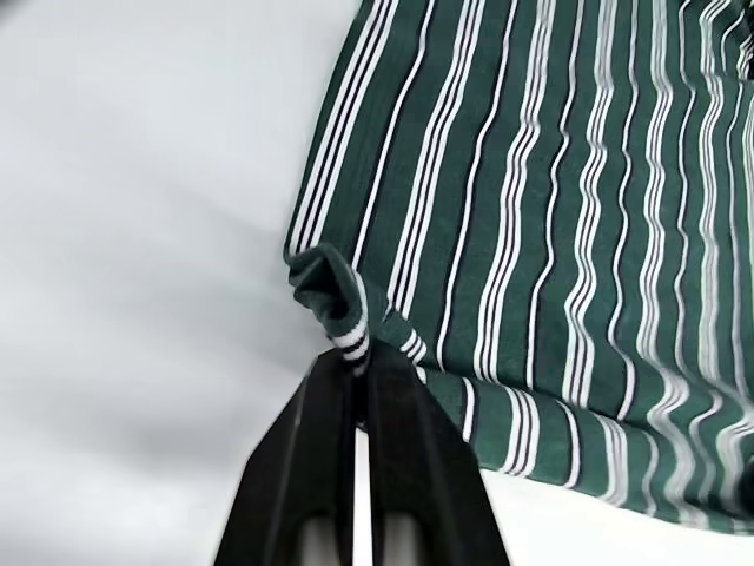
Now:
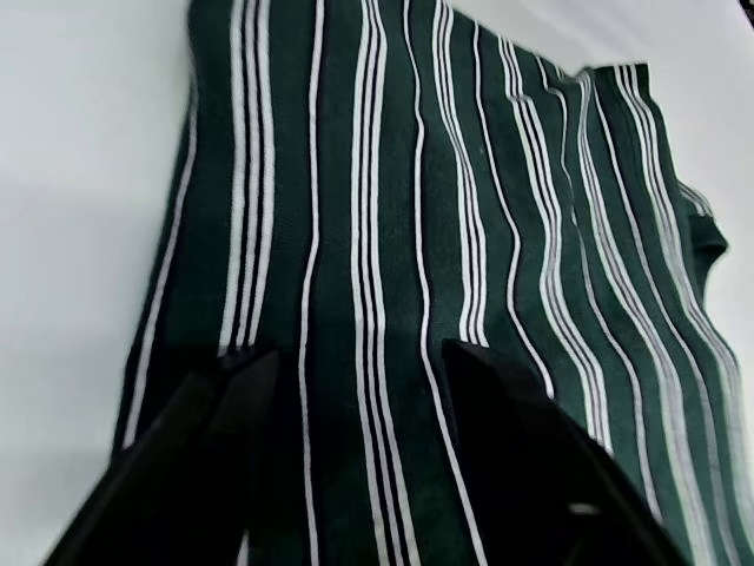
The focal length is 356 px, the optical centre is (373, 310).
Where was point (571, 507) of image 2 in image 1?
on the gripper
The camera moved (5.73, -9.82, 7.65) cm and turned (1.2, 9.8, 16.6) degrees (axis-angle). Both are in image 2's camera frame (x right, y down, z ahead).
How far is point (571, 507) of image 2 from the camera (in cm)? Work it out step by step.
Match in image 1: it moves with the camera, so can't triangulate
Depth ≈ 5.4 cm
